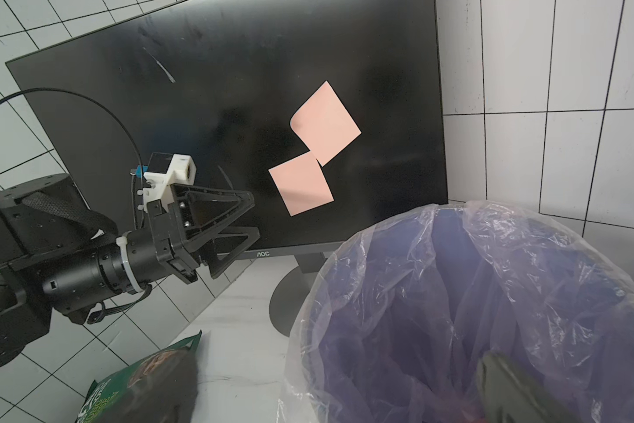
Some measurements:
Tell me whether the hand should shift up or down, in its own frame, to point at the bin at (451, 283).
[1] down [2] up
1

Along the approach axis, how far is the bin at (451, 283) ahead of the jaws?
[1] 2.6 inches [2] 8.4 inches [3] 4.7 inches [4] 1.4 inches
2

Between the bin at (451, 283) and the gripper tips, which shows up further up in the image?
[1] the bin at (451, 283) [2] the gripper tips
1

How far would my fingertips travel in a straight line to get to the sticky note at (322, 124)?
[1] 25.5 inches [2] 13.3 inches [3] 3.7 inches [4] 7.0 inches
2

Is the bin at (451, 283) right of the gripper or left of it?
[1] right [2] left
1

